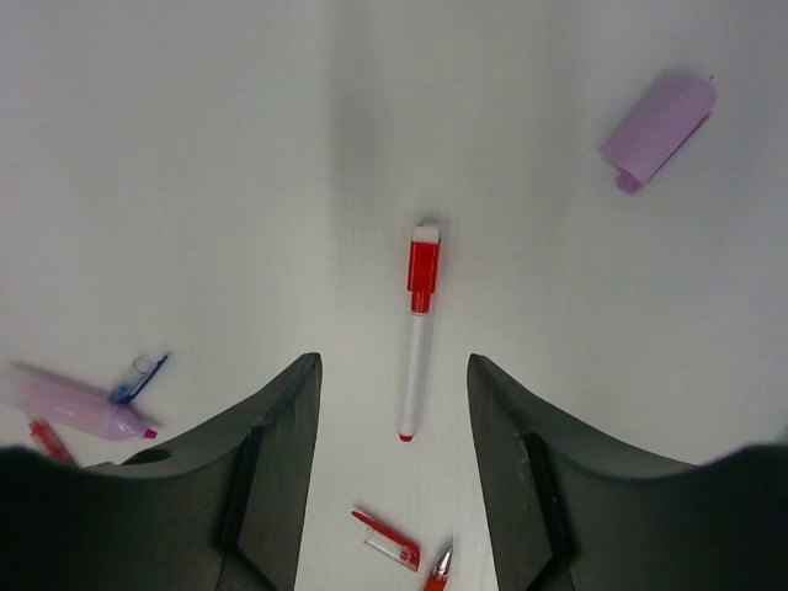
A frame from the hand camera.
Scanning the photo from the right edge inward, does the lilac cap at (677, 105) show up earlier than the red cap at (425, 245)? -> Yes
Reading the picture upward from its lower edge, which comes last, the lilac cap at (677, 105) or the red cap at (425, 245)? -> The lilac cap
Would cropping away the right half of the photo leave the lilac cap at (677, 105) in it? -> No
